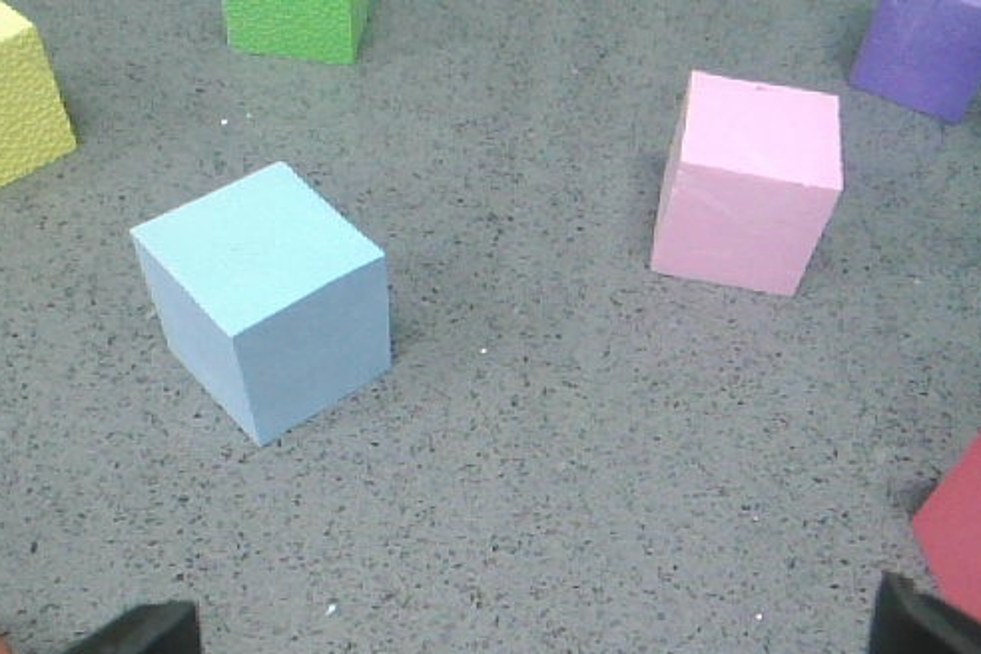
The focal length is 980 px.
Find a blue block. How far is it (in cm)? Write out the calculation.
Position in the image: (266, 284)
Edges: (211, 193), (336, 399)
Size in pixels = sqrt((336 - 211)**2 + (399 - 193)**2) = 241 px
True size ~ 8.2 cm
Depth = focal length * true size / size in pixels = 980 * 8.2 / 241 = 33.3 cm
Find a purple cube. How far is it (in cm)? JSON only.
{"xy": [926, 50], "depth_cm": 48.0}
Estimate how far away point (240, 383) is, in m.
0.323
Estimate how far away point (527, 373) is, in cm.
38.1
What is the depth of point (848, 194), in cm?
46.1
